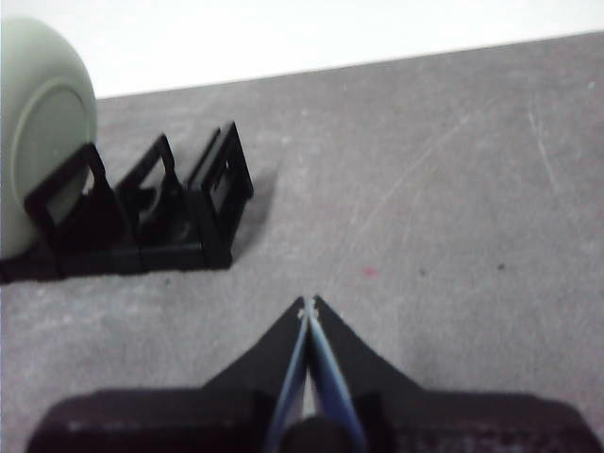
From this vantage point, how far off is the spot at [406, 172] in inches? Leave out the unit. 16.5
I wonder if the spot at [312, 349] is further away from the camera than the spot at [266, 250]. No.
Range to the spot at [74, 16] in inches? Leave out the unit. 28.4
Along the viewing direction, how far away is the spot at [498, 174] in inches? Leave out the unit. 15.4
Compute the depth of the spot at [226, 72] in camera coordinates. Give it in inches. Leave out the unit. 30.2
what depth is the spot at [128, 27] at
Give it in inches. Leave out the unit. 28.8
